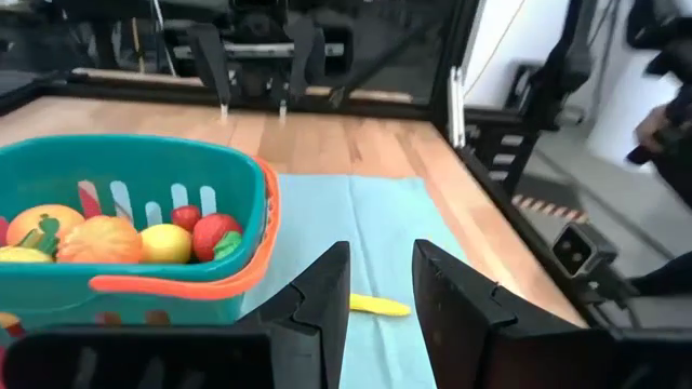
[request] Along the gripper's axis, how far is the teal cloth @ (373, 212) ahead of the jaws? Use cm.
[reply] 30.1 cm from the fingertips.
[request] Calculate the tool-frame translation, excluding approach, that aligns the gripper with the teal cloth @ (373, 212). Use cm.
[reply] It's 1.8 cm to the right and 10.7 cm down.
